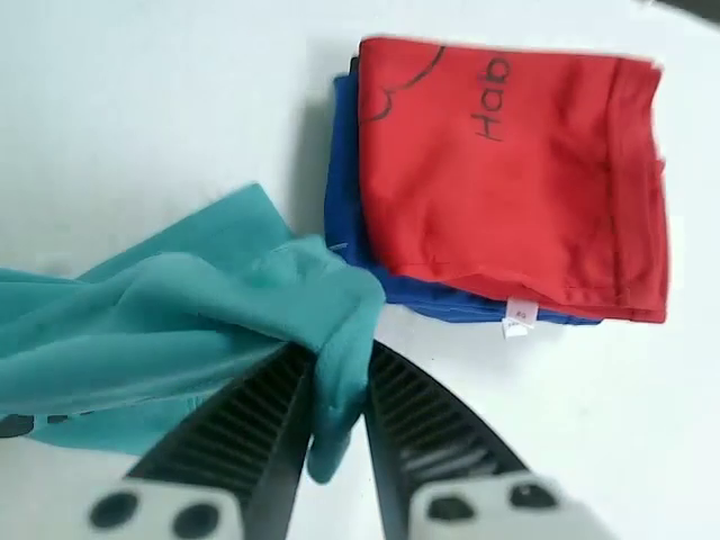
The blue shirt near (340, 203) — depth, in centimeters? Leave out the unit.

26

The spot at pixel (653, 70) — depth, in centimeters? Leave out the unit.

27

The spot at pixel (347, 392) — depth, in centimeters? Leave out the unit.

12

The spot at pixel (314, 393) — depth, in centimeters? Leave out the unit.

12

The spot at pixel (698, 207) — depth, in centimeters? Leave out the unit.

37

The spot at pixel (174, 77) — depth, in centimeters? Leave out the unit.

30

